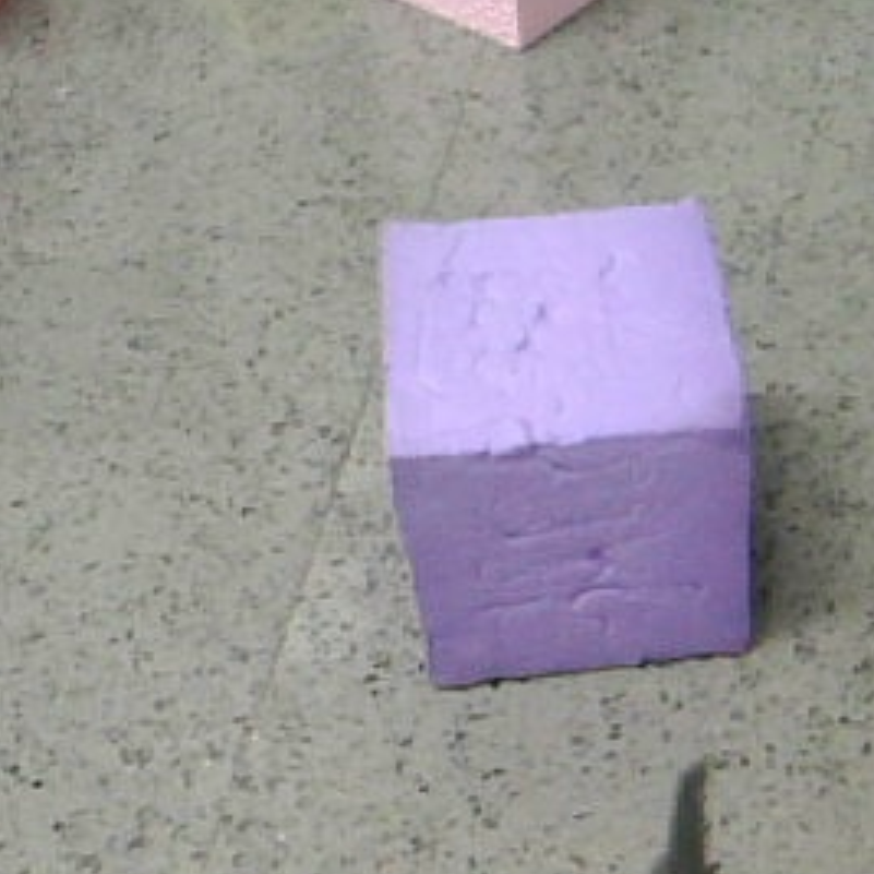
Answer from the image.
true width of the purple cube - 0.056m
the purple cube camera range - 0.263m
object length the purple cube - 0.081m
